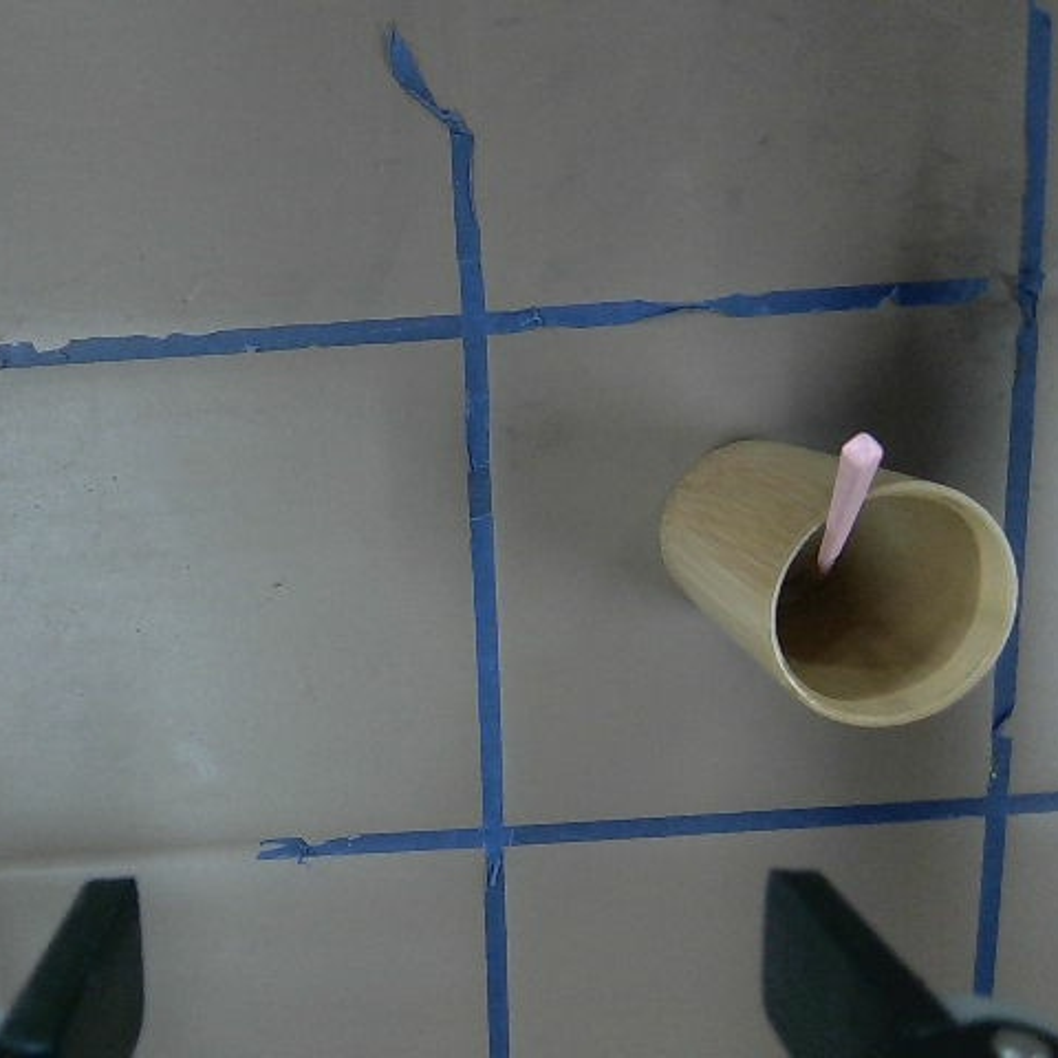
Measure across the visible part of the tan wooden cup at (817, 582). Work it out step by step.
Real size ~ 13.8 cm
Opposite edges: (662, 541), (1007, 634)
Apparent size = sqrt((1007 - 662)**2 + (634 - 541)**2) = 357 px
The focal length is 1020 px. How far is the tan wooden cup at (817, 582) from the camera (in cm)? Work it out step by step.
Distance = focal length * real size / apparent size = 1020 * 13.8 / 357 = 39.4 cm
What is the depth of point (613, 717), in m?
0.47
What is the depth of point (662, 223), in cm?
42.8
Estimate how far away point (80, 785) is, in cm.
48.1
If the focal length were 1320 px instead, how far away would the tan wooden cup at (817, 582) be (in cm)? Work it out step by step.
Distance = focal length * real size / apparent size = 1320 * 13.8 / 357 = 51.0 cm
